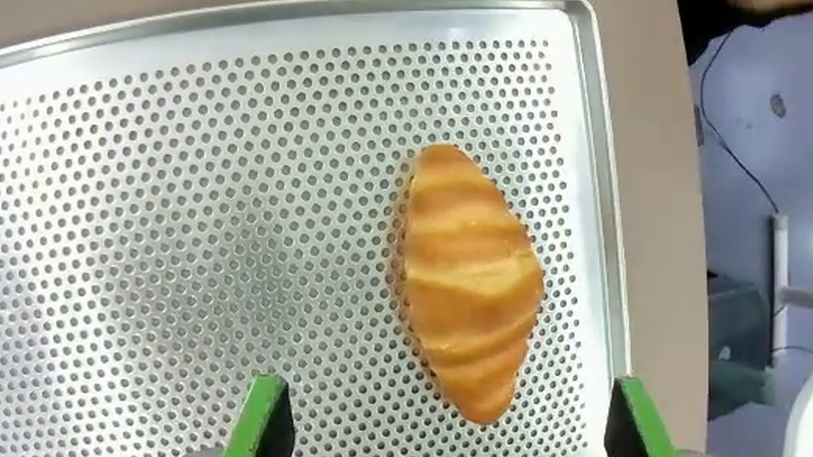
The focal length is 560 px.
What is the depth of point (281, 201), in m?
0.269
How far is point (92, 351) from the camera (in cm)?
24.0
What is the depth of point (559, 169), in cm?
32.1
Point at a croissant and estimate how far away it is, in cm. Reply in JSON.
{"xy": [470, 281], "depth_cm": 25.3}
